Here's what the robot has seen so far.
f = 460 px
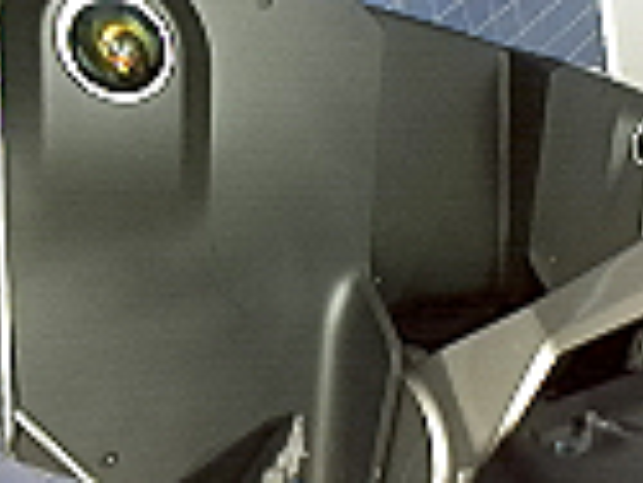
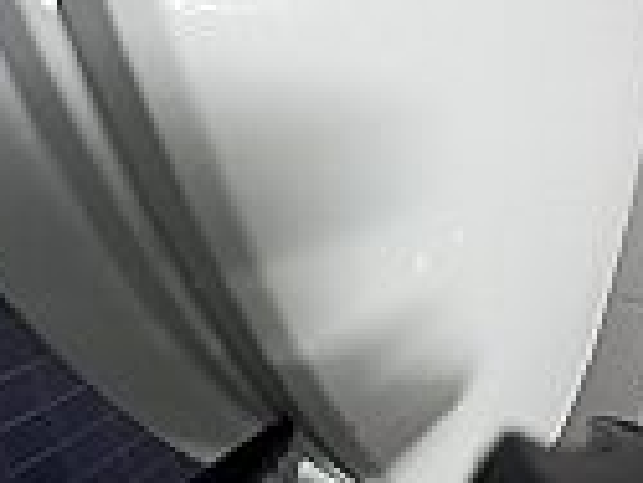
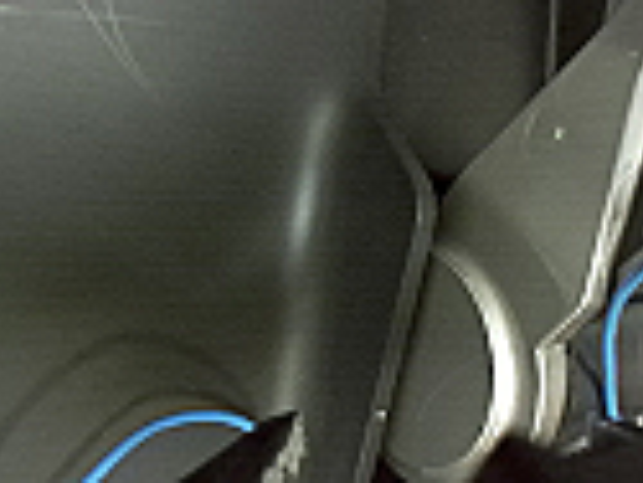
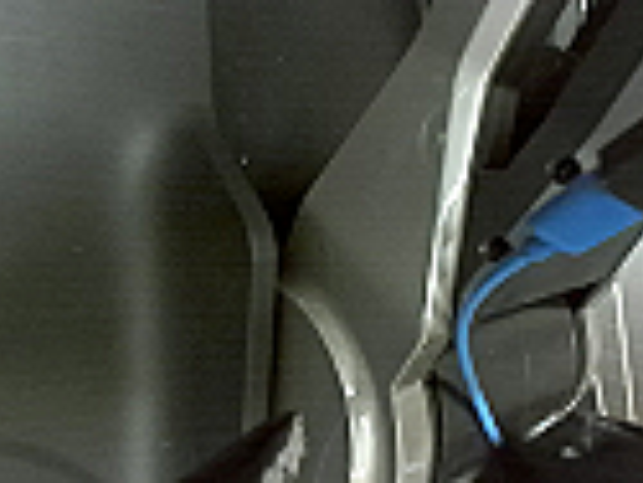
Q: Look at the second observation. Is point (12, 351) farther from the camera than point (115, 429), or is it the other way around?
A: point (115, 429)
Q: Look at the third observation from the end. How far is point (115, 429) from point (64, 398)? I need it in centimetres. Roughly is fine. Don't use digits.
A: eight centimetres
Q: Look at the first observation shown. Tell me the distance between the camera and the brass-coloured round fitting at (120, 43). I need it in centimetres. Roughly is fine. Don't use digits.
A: twenty-five centimetres
